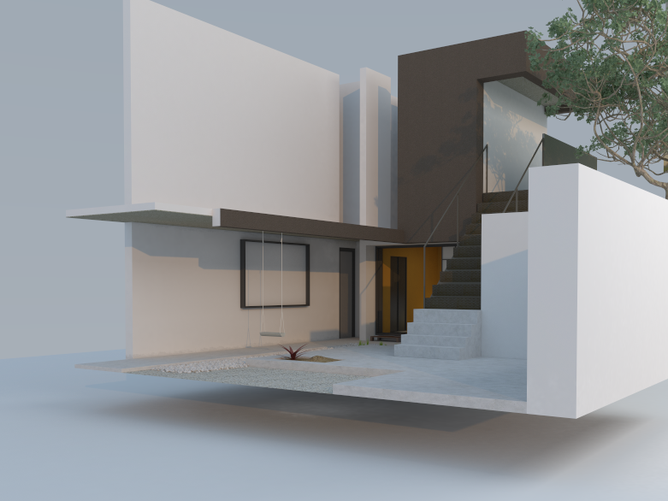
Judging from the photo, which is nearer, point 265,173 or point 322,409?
point 322,409

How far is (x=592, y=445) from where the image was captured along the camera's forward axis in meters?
8.60

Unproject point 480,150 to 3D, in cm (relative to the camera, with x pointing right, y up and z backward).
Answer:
(279, 190, -1446)

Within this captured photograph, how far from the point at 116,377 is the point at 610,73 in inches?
429

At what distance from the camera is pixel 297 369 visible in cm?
1089

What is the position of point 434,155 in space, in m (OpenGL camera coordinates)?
(1.96, 1.86, -14.87)

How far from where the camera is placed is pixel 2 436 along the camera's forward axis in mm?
9404

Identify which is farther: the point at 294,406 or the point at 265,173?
the point at 265,173

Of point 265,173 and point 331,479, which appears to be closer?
point 331,479

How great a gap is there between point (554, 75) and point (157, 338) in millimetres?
8313

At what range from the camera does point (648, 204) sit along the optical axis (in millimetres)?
8940

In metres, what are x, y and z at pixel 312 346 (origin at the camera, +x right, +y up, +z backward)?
(-0.41, -1.85, -14.49)

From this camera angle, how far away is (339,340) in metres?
16.1

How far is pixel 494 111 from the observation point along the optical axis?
15.0 metres

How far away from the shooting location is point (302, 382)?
31.1 ft

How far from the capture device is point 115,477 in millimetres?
7319

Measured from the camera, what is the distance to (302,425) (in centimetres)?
999

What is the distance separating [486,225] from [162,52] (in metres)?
6.05

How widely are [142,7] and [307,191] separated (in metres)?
4.91

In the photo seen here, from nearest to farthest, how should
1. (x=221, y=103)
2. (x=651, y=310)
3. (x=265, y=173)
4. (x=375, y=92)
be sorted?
(x=651, y=310) → (x=221, y=103) → (x=265, y=173) → (x=375, y=92)

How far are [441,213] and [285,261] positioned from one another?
3.26 meters

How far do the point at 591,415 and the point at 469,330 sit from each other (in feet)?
7.18

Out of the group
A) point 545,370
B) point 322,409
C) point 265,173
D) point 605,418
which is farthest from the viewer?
point 265,173
